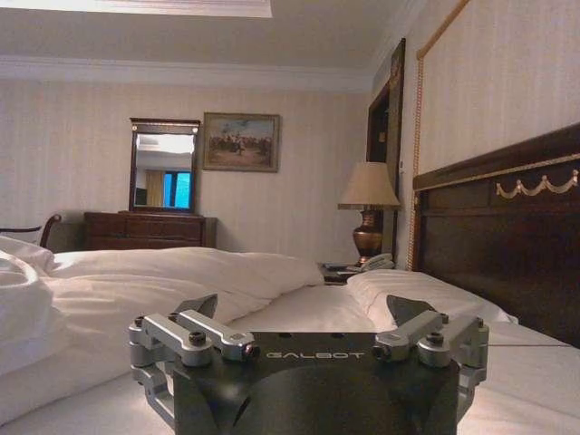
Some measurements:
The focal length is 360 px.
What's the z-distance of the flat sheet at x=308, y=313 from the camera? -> Around 1334mm.
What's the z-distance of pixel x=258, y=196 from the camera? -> Around 3780mm.
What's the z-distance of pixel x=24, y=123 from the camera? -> Around 3804mm.
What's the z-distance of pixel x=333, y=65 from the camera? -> Around 3657mm.
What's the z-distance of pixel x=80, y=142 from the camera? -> Around 3797mm.
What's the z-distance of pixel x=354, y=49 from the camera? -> Around 3287mm.
